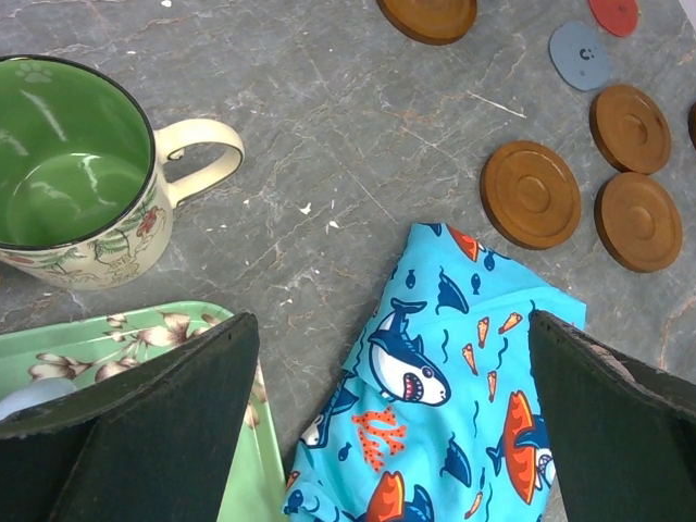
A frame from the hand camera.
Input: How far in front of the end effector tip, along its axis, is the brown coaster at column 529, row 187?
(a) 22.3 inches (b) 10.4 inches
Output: (b)
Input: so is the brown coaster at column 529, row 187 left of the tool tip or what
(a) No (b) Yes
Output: (a)
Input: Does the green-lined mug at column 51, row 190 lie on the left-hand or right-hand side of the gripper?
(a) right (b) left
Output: (b)
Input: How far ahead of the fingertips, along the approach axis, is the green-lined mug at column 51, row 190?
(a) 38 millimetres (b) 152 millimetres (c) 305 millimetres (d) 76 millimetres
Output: (b)
